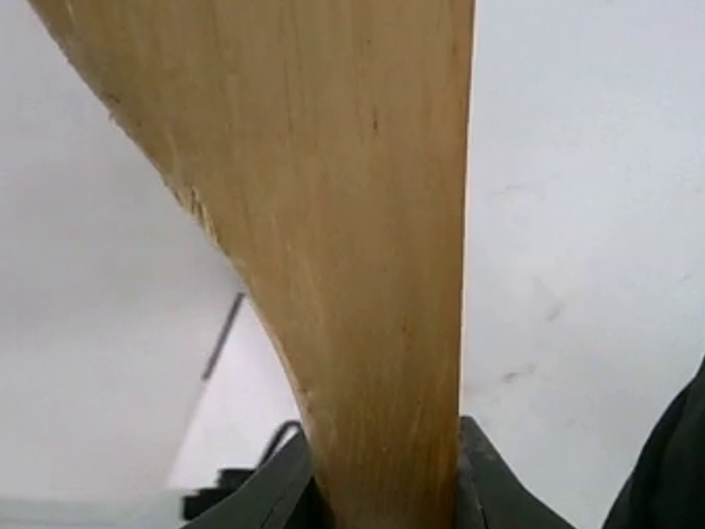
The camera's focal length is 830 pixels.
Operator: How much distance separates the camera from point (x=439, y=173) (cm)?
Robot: 9
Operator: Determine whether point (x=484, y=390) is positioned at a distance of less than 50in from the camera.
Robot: Yes
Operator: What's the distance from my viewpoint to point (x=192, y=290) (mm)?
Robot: 763
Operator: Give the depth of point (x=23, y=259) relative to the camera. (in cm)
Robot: 68
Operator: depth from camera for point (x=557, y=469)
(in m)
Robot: 0.43
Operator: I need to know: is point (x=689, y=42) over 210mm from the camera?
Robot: Yes
